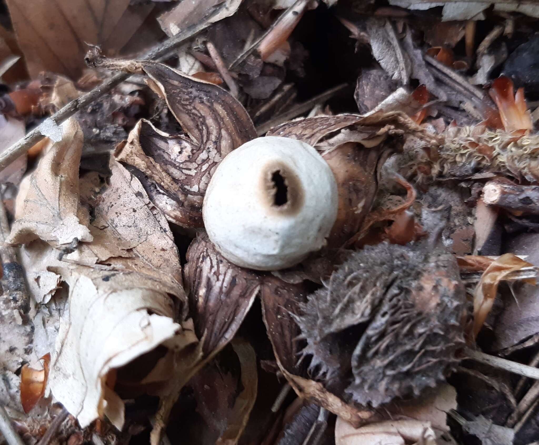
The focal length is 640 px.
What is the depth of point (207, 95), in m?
0.100
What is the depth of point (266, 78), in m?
0.116
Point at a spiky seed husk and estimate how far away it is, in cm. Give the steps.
Location: (385, 323)
Edge pixels: (317, 378), (455, 262)
Apparent size = √((455 − 317)² + (378 − 262)²) = 180 px
Physical size ≈ 2.2 cm
Depth = focal length × physical size / apparent size = 640 × 2.2 / 180 = 7.8 cm
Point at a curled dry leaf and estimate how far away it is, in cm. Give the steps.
Location: (104, 279)
Edge pixels: (74, 122), (121, 424)
Apparent size = √((121 − 74)² + (424 − 122)²) = 306 px
Physical size ≈ 4.2 cm
Depth = focal length × physical size / apparent size = 640 × 4.2 / 306 = 8.8 cm
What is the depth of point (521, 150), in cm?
9.8
